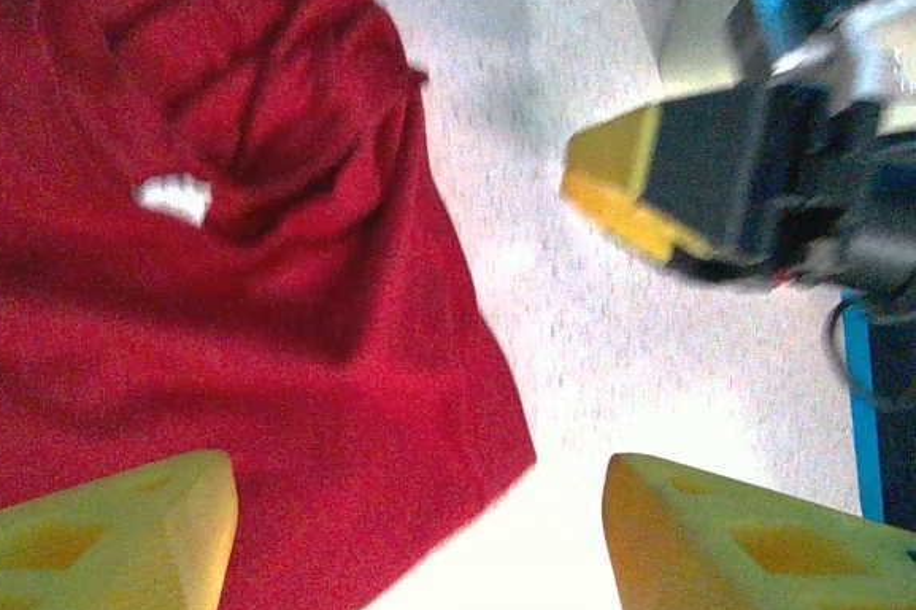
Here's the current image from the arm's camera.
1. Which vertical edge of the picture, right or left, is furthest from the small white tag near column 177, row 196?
Right.
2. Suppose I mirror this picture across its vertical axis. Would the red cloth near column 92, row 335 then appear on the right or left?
Right.
